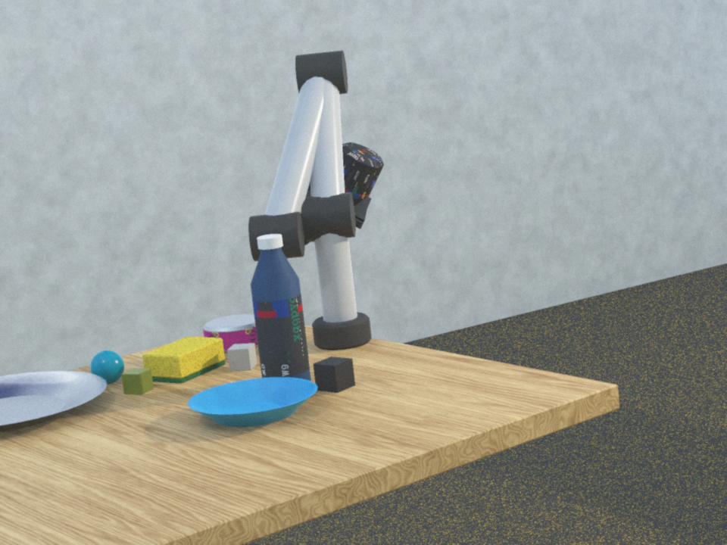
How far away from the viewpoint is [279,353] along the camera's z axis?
6.773 feet

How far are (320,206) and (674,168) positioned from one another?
389.3cm

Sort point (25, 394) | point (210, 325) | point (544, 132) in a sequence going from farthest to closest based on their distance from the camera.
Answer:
point (544, 132), point (210, 325), point (25, 394)

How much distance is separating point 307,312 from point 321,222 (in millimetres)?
3056

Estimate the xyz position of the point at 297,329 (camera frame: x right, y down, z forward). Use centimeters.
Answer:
(-8.1, 6.9, 206.8)

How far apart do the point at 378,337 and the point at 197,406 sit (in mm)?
3443

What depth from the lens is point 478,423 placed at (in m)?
1.840

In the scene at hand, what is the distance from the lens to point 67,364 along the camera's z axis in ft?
16.014

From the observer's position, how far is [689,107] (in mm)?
5927

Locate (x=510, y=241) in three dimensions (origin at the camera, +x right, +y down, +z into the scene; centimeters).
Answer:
(48.6, -10.1, 561.2)

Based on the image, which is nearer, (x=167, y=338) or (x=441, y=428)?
(x=441, y=428)

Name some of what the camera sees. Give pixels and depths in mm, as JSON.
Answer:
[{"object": "sponge", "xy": [185, 359], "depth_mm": 2156}, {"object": "bottle", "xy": [279, 313], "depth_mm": 2055}]

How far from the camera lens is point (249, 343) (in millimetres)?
2286

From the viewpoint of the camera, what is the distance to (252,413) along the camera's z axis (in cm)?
189.4

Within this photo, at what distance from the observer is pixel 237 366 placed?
2.185m

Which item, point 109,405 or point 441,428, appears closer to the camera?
point 441,428

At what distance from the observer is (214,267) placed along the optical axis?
508.1cm

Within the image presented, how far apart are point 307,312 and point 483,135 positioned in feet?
2.751
